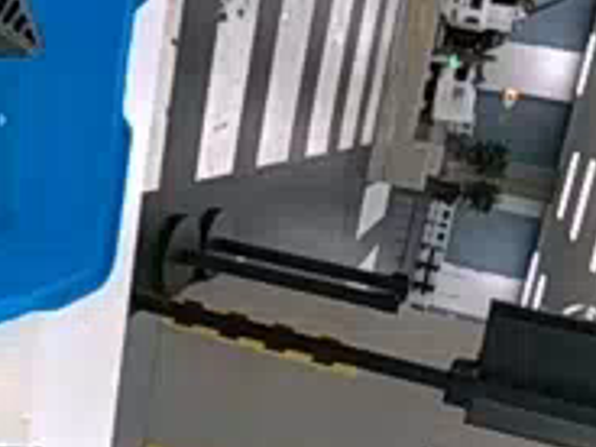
What's the depth to pixel x=393, y=409? Round it. Tell me briefly.
=> I'd estimate 2.6 m.
Quick check: how far is pixel x=59, y=409 from pixel x=286, y=293? Round it. Tell me briefly.
=> ~2.4 m
Which is the more distant of pixel x=189, y=24 and pixel x=286, y=293? Tell me briefly.
=> Pixel x=286, y=293, it's more distant.
